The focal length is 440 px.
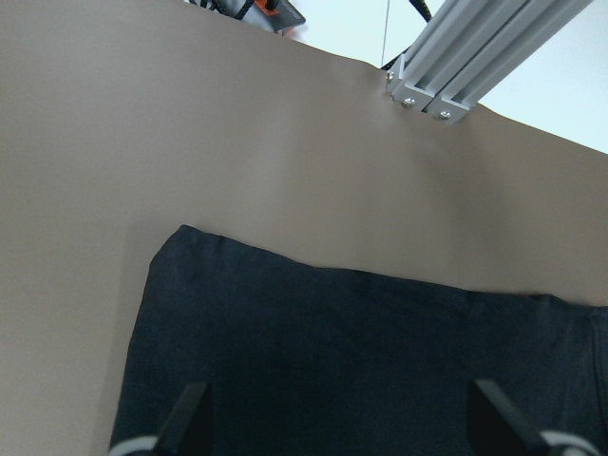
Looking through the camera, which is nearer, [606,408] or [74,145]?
[74,145]

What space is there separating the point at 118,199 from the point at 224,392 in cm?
13.2

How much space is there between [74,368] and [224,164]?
15.1 centimetres

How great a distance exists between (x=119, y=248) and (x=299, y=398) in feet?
0.455

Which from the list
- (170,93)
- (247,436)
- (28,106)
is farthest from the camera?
(170,93)

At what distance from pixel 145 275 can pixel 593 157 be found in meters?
0.416

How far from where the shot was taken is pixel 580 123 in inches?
20.93

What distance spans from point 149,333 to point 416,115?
0.267 m

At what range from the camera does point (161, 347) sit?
0.247 m

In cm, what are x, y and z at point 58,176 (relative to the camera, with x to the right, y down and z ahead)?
(-14.7, -3.2, 26.3)

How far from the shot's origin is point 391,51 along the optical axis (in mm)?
491

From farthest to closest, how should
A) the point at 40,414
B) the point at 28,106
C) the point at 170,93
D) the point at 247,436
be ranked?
the point at 170,93
the point at 28,106
the point at 247,436
the point at 40,414

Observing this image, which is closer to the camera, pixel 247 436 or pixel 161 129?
pixel 247 436

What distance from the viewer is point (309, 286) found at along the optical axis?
288 mm

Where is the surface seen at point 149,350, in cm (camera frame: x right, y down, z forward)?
(-8.6, 6.6, 24.5)

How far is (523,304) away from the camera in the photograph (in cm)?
33.5

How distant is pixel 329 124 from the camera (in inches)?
13.28

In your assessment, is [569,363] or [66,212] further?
[569,363]

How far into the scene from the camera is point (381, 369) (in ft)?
0.929

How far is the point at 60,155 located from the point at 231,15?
208 mm

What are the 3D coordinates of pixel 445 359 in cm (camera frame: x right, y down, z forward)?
(9.5, 8.8, 29.9)

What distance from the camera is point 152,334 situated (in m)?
0.248

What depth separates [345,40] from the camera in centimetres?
46.9
